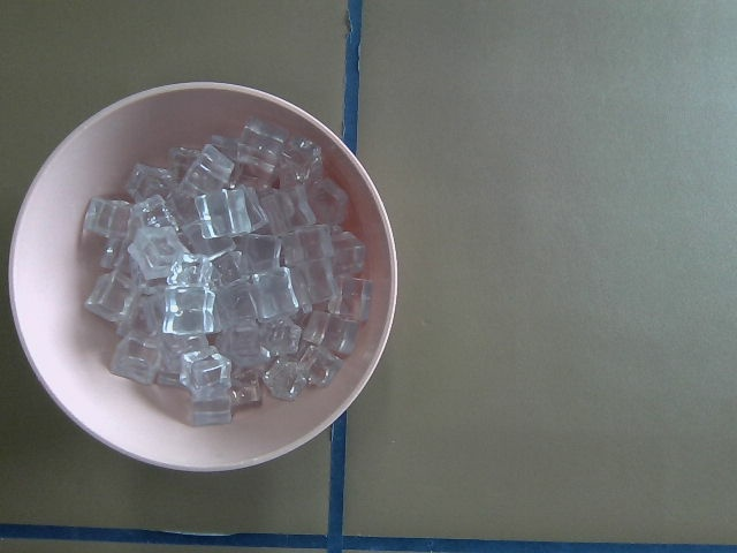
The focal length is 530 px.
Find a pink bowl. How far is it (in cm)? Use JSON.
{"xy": [136, 419], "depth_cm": 30.3}
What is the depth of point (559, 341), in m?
0.375
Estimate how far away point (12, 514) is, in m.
0.374
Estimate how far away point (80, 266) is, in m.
0.321
